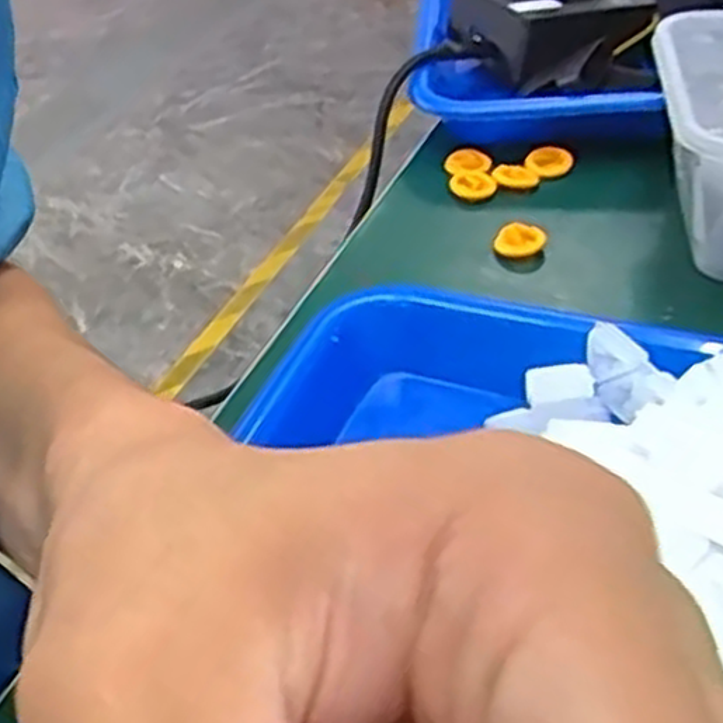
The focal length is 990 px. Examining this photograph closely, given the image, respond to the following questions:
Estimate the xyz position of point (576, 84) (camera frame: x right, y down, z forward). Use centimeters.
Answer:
(9.1, -11.9, 43.5)

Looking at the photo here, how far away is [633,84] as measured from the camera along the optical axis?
0.439 meters

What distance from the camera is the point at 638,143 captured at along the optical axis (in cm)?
44.9

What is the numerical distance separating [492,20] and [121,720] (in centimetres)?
45.2

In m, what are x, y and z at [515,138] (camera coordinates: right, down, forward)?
(0.069, -0.101, 0.457)

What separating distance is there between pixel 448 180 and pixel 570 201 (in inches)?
2.11

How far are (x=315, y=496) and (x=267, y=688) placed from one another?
0.023 m

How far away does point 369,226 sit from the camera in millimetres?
465

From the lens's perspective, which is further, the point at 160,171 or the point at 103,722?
the point at 160,171

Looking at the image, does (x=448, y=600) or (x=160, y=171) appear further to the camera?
(x=160, y=171)

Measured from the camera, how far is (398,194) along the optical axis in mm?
453

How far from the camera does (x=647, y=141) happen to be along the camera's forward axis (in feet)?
1.467

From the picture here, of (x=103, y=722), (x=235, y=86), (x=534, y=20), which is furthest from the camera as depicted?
(x=235, y=86)

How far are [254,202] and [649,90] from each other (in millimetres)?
1338

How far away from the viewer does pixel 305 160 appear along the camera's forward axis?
1.865 m

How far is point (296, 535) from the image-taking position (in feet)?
0.369

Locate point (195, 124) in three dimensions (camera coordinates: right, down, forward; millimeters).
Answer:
(-347, -496, 2039)

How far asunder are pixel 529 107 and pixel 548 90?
1.1cm

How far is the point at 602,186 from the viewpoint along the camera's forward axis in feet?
1.427

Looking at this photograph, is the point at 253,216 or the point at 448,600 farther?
the point at 253,216

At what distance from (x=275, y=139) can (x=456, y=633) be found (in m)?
1.957

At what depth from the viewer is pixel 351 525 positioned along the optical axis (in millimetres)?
110

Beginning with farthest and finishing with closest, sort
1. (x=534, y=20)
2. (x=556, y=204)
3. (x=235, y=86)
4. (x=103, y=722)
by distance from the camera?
(x=235, y=86) > (x=534, y=20) > (x=556, y=204) > (x=103, y=722)
